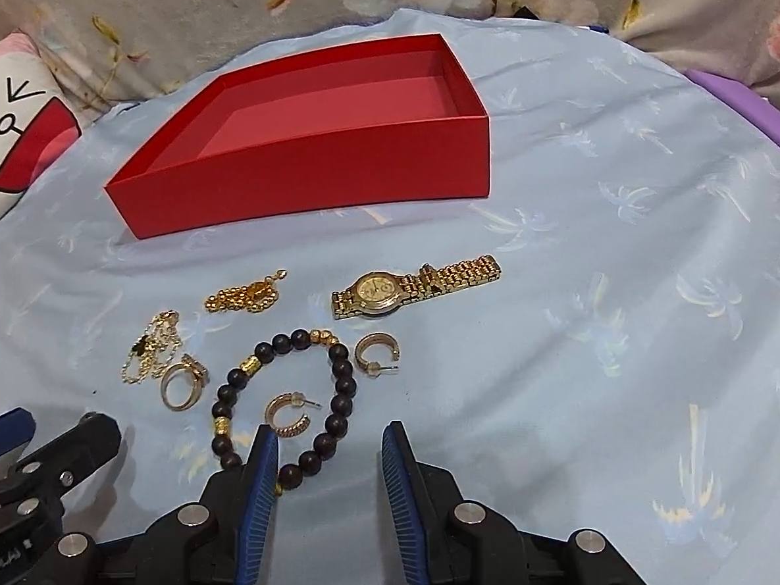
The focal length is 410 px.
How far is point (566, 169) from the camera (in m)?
0.212
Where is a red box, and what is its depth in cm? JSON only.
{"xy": [318, 133], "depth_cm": 19.1}
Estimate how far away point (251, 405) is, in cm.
15.7
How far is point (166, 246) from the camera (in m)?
0.249
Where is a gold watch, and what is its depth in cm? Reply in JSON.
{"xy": [377, 294], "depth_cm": 17.3}
